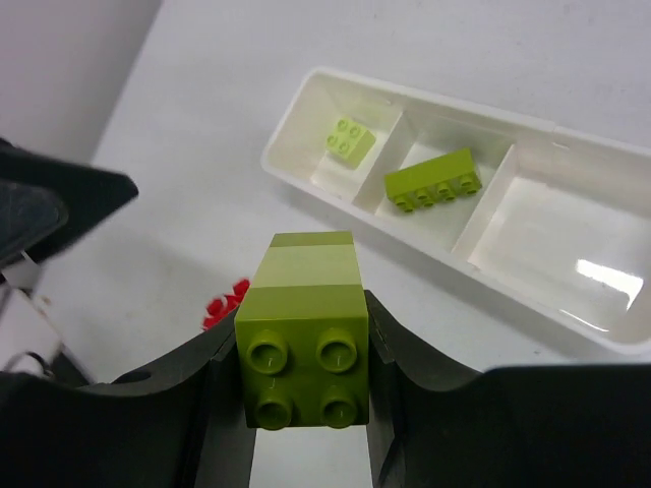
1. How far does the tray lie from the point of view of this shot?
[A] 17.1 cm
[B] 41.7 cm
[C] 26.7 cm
C
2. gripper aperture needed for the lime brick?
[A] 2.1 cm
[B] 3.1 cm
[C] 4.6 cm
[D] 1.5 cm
B
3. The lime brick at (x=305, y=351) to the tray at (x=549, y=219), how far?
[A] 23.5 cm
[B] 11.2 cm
A
